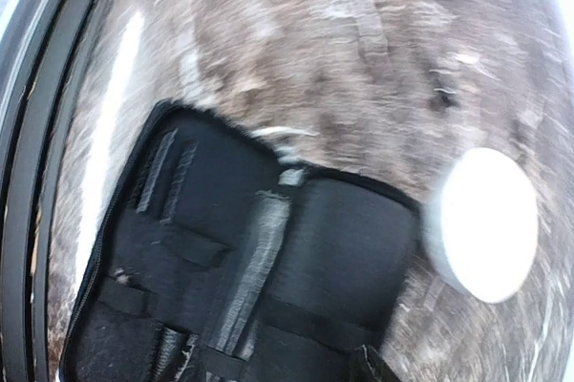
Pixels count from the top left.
### how much to nudge the hand left or right for the strap at [344, 336]
Use m. No need to be exact.
Right by 0.05 m.

### how much to nudge the hand left or right for the black case at [235, 250]
Use m. No need to be exact.
Left by 0.03 m.

### Tell me how much farther the gripper must advance to line up with the strap at [344, 336]. Use m. No need to be exact.
0.08 m.

### What is the depth gap between the gripper fingertips and the black case at [235, 250], along the approach direction only in m? No need to be exact.
0.12 m.

